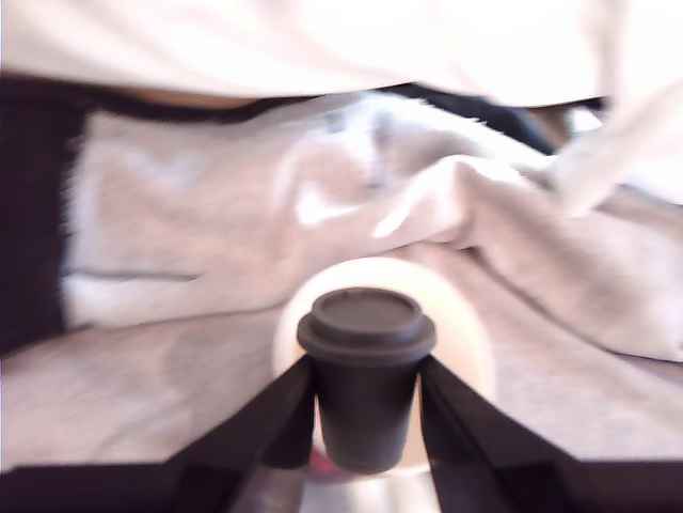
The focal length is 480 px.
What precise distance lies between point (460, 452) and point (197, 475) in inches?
1.93

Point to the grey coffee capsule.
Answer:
[366, 330]

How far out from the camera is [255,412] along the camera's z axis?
0.097 m

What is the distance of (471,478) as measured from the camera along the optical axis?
84 millimetres

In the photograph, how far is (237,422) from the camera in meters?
0.093

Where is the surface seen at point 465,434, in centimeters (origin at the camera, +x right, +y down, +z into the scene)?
(2.2, 3.2, 8.7)

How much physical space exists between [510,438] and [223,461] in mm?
49

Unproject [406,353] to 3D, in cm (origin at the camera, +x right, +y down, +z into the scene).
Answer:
(1.4, 2.2, 10.9)

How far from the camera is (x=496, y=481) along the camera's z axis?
73mm

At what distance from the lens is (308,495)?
0.212 metres

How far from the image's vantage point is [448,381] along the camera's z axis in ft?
0.359

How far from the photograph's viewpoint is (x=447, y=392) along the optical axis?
0.339ft

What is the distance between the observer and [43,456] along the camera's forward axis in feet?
0.669

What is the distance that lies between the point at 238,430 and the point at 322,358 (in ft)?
0.088

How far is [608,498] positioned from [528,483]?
1.2 centimetres
